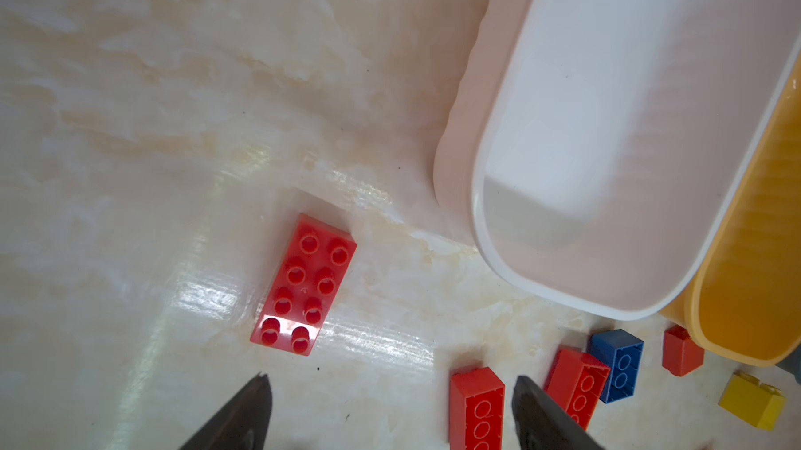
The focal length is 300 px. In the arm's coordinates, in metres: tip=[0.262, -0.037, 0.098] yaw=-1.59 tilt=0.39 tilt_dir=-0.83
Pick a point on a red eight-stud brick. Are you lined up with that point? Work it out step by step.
Red eight-stud brick: at (304, 285)
Spot straight below the gripper: (344, 280)
Offset right in the image ≈ -0.023 m
Offset up in the image ≈ 0.007 m
Image right, in the arm's axes = (cos(yaw), sin(yaw)) = (cos(-1.59), sin(-1.59)) = (-0.019, -1.000)
Image up, in the arm's axes = (-sin(yaw), cos(yaw)) = (1.000, -0.019)
Move = offset right × image right + offset up × image up = -0.023 × (-0.019, -1.000) + 0.007 × (1.000, -0.019) = (0.007, 0.023) m
Target = tip + move = (0.262, -0.037) + (0.007, 0.023) = (0.269, -0.014) m
Length of the move = √(0.007² + 0.023²) = 0.024 m
Lined up (within 0.02 m)? 0.024 ≥ 0.02, so no
